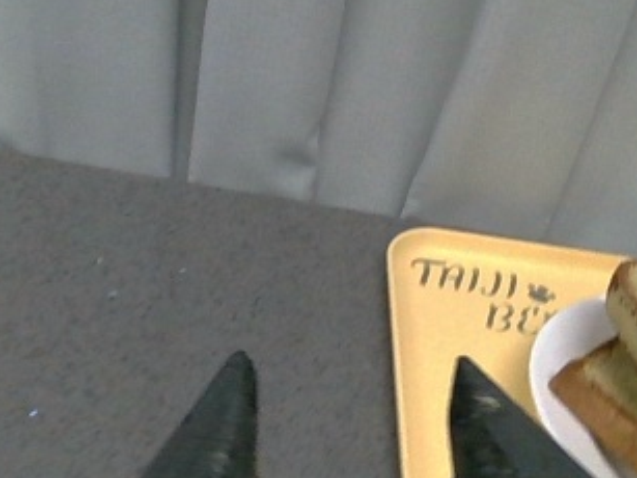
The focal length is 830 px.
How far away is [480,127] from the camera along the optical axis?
490 mm

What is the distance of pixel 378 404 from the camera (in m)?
0.408

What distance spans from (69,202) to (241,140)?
113 mm

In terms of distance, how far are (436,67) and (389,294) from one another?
0.134 meters

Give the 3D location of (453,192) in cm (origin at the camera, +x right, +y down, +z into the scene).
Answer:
(8.3, -2.9, 51.8)

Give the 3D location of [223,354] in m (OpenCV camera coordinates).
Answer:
(-0.048, 0.058, 0.417)

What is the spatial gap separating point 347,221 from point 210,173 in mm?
93

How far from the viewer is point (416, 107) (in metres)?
0.497

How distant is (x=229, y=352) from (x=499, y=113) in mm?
208

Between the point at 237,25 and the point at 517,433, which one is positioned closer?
the point at 517,433

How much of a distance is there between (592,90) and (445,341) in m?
0.167

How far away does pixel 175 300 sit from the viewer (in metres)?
0.445

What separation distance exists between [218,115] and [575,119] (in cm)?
21.0

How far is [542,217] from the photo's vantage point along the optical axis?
1.745 feet

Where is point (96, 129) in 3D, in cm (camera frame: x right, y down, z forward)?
(-14.1, -6.9, 51.9)

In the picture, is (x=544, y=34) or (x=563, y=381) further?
(x=544, y=34)

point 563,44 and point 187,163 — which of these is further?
point 187,163

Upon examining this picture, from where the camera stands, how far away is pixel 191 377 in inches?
15.79

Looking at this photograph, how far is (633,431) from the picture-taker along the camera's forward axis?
1.156 ft

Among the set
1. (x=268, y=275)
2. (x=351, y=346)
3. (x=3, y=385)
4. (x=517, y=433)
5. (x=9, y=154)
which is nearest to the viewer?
(x=517, y=433)

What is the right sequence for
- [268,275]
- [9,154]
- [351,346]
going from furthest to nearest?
1. [9,154]
2. [268,275]
3. [351,346]

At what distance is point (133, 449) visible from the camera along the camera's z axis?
358 mm

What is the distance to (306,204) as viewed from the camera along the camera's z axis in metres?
0.538
